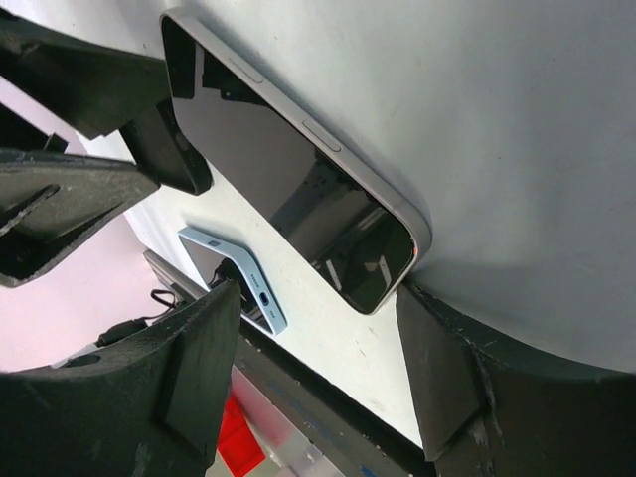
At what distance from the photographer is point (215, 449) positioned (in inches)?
4.43

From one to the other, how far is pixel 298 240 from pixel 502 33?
0.392 feet

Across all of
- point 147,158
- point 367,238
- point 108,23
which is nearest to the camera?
point 367,238

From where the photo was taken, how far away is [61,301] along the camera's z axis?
762 millimetres

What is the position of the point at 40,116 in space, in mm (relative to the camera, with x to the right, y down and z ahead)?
(-497, -219, 676)

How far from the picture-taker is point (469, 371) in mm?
76

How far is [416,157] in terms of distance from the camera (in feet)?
0.360

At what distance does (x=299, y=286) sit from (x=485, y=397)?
0.169 metres

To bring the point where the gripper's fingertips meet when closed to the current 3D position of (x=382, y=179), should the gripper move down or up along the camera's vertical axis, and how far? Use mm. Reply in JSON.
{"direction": "up", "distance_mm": 37}

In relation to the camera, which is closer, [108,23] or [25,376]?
[25,376]

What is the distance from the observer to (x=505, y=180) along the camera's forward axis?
92 mm

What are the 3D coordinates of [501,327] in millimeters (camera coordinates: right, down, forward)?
(55, 26, 118)

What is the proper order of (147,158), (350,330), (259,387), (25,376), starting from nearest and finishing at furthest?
(25,376) < (350,330) < (147,158) < (259,387)

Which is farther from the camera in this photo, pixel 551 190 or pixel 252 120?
pixel 252 120

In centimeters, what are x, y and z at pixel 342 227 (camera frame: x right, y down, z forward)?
(0.7, -0.5, 14.5)

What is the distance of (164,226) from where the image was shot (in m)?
0.486

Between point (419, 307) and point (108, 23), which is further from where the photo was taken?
point (108, 23)

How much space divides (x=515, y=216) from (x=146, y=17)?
0.211 metres

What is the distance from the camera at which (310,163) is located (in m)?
0.141

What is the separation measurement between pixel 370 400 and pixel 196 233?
8.13 inches

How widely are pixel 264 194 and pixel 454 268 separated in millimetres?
94

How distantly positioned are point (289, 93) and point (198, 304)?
82 millimetres

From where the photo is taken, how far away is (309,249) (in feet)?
0.572

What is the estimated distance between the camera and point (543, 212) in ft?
0.291

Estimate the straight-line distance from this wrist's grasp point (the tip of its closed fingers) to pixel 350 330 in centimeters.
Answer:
6.8

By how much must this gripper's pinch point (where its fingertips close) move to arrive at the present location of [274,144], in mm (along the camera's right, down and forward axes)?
(-17, -54, 2)

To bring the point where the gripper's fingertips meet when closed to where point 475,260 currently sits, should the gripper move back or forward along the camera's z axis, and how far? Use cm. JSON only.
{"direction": "back", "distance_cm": 3.7}
